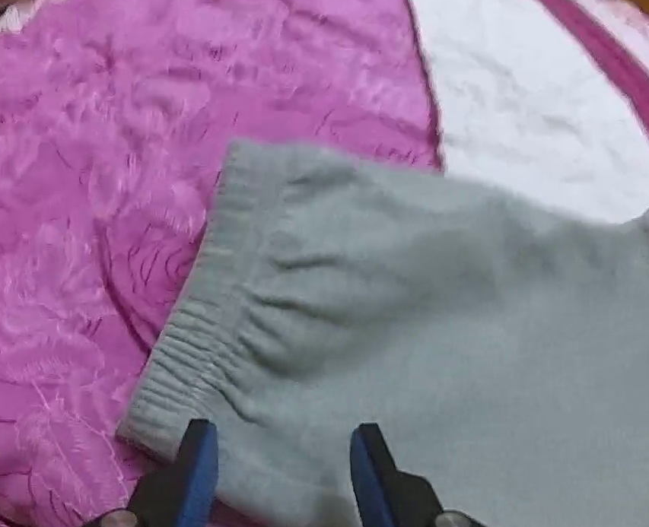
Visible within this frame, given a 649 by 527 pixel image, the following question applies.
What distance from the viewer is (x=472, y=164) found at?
30.0cm

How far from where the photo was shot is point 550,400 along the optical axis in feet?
0.566

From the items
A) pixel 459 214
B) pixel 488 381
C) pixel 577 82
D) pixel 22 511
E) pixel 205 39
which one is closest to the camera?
pixel 22 511

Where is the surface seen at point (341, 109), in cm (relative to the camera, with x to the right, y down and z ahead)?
(1.4, -10.9, 31.7)

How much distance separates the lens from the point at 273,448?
0.445 feet

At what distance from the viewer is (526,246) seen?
0.683 ft

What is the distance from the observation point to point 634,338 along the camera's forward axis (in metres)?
0.202

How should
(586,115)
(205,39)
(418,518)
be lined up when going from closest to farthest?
(418,518) → (205,39) → (586,115)

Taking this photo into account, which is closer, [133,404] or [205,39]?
[133,404]

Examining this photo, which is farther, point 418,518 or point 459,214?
point 459,214

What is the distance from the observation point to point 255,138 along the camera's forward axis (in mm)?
269

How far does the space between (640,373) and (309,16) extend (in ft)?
1.385

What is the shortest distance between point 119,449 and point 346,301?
9.3 cm

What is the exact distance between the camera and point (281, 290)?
0.522 ft

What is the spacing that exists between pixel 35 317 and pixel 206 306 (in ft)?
0.279

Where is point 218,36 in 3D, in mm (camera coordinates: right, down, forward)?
(-88, -202, 369)

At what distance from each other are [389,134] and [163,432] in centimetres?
24.1

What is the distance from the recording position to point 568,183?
0.320 metres

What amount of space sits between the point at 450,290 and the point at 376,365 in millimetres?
47

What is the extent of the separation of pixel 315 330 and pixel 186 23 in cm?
35.6

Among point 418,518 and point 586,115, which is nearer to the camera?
point 418,518

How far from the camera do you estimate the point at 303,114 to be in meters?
0.302

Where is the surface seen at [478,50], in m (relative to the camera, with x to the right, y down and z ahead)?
(0.169, -0.232, 0.449)
